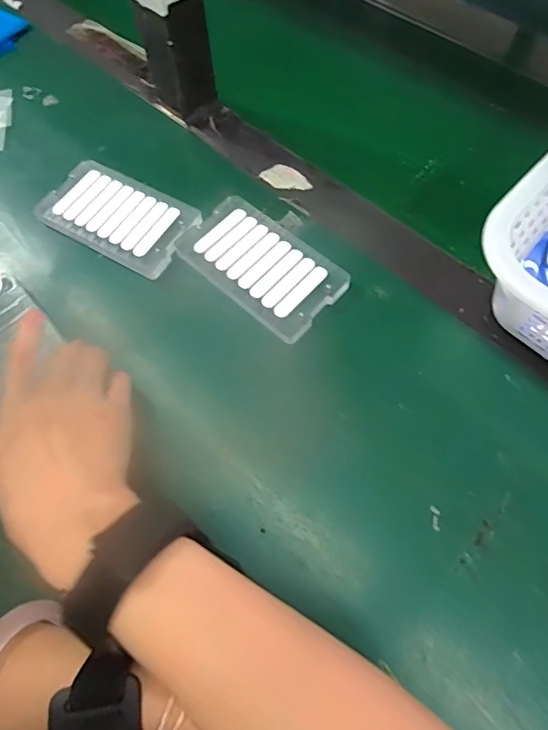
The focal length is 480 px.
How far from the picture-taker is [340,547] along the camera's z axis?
29.1cm

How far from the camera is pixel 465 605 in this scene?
278 millimetres

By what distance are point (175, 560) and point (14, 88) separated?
0.507m

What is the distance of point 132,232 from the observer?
1.231 feet

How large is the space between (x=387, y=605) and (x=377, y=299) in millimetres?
193

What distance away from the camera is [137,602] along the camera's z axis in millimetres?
201

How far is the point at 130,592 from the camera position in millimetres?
202

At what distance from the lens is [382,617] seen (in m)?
0.279

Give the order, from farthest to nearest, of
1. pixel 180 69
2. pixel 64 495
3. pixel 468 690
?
pixel 180 69 > pixel 468 690 > pixel 64 495

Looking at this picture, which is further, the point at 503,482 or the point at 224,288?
the point at 224,288

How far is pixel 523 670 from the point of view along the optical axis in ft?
0.872

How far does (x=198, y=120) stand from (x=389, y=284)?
23.7cm

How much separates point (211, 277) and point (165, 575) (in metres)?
0.210

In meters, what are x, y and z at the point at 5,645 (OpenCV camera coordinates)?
(-0.123, 0.126, 0.241)

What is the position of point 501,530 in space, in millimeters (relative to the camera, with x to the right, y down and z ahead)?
(132, 94, 291)

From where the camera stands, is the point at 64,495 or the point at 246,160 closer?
the point at 64,495

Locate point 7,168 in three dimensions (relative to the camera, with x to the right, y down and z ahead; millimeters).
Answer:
(-236, -177, 416)

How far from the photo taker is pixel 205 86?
1.356 ft

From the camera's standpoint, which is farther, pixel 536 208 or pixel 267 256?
pixel 267 256

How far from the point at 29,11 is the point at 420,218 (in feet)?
1.682

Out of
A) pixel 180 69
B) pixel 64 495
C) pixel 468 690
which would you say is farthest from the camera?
pixel 180 69

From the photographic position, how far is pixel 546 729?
10.04 inches

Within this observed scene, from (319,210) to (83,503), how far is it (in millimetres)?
274
